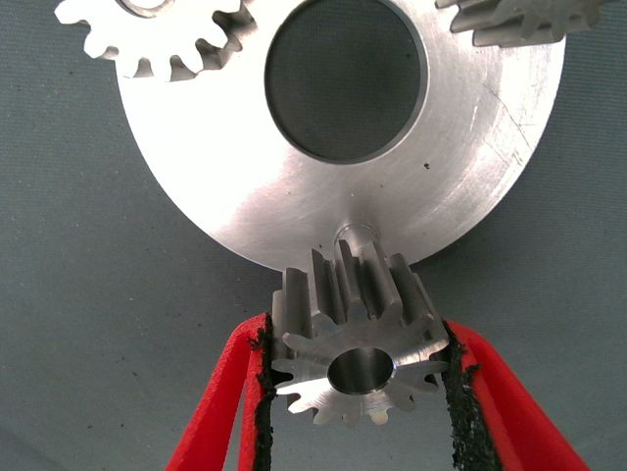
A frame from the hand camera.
**Question:** How distant is the bare carrier pin located at (355, 234) from the spot at pixel (564, 94)?
**Answer:** 86 millimetres

**Question:** camera distance: the spot at pixel (172, 97) less than the spot at pixel (185, 310)?
**Answer:** Yes

**Question:** Say the depth of the bare carrier pin located at (355, 234).
**Answer:** 129 millimetres

**Question:** Distance of the spot at pixel (376, 76) relative to the spot at pixel (185, 310)?
**Answer:** 111 millimetres

**Question:** I'm trying to tell which is farther from the camera, the spot at pixel (276, 273) or the spot at pixel (508, 346).
**Answer:** The spot at pixel (508, 346)

**Question:** Determine whether the spot at pixel (261, 194) is positioned at a distance of less than 300 millimetres from the camera.
**Answer:** Yes

